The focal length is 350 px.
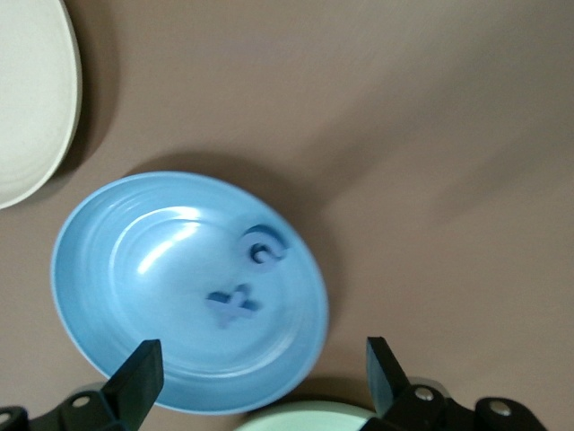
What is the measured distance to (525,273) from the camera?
0.230m

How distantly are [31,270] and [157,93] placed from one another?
7.24 inches

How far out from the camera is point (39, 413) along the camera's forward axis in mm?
337

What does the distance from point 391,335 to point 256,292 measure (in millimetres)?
106

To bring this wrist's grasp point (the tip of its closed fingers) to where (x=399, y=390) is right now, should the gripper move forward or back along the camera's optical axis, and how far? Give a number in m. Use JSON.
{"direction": "back", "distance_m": 0.052}

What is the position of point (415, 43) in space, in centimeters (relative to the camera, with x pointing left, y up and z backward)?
(-7.1, 9.7, -19.2)

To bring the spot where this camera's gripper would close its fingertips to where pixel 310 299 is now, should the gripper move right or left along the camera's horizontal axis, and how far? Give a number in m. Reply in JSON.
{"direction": "right", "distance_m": 0.026}

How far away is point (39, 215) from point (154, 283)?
0.330 ft

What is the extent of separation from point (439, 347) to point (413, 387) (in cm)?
17.1

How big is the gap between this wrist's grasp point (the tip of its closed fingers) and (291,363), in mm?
108

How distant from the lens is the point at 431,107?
0.664ft

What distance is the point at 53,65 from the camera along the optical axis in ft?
0.691

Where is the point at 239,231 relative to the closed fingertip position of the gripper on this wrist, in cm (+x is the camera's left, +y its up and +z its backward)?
(2.3, 5.0, -7.3)

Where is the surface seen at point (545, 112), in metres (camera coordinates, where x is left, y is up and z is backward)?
(-0.147, 0.059, -0.196)

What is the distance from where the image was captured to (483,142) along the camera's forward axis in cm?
20.5

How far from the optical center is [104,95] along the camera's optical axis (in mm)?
222

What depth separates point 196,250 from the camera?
9.72 inches

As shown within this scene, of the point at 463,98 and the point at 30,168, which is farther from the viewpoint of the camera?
the point at 30,168

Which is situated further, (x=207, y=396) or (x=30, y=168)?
(x=207, y=396)

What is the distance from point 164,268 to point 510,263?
24.1 centimetres

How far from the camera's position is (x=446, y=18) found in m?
0.186

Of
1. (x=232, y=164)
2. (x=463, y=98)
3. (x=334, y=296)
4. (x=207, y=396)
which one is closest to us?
(x=463, y=98)

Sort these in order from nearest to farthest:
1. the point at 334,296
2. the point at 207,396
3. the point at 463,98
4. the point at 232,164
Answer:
the point at 463,98 → the point at 232,164 → the point at 334,296 → the point at 207,396

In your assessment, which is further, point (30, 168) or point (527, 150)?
point (30, 168)

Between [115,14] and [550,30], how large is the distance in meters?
0.244

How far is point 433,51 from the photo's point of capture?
192mm

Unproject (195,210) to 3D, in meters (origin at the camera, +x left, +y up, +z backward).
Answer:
(0.063, 0.004, -0.233)
